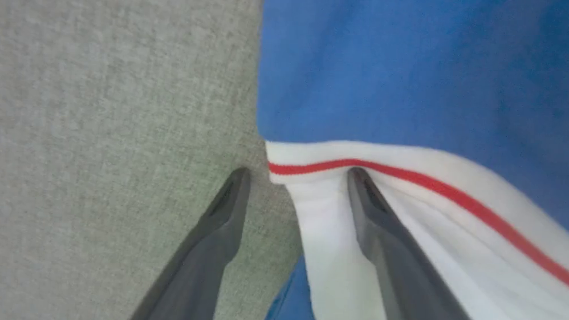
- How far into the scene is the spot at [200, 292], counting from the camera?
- 6.4 cm
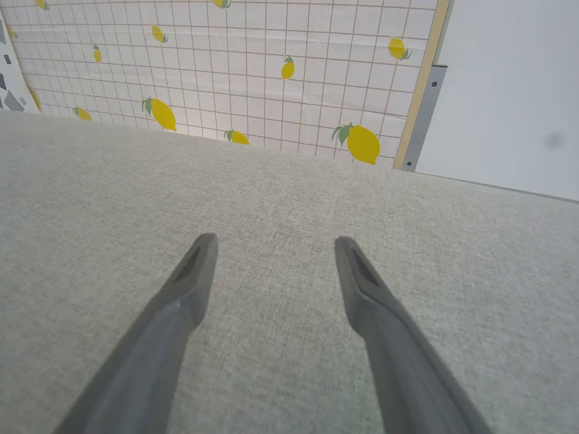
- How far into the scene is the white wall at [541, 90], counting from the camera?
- 70.6 cm
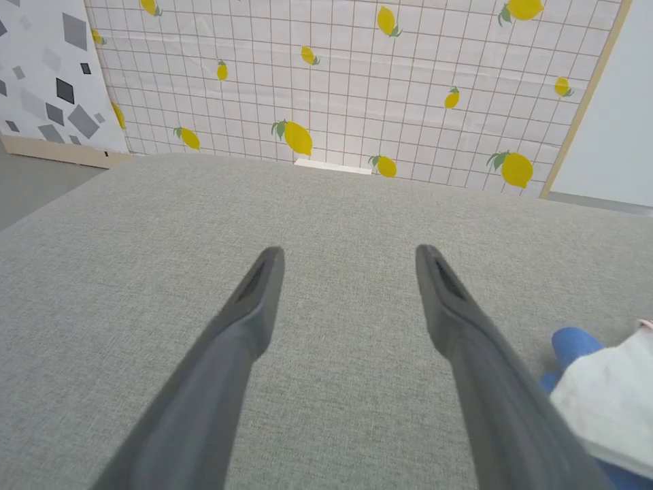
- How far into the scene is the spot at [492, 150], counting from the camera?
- 81.1 cm
